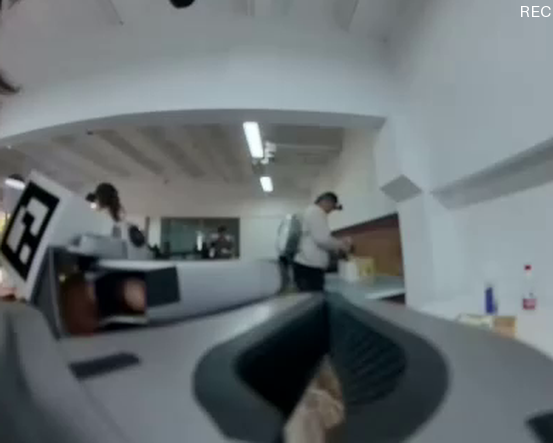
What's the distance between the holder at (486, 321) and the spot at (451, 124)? 41.7 inches
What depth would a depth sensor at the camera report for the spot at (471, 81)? 26.3 inches
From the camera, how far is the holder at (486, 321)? 19.1 inches
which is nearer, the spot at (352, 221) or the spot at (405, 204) The spot at (405, 204)
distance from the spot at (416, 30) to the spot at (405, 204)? 55.2 inches
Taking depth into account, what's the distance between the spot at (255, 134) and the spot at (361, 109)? 75.8 inches
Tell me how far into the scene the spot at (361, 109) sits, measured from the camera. 53.3 inches
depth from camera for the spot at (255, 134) 117.1 inches
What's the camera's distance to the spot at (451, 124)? 35.0 inches
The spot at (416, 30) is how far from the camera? 38.9 inches
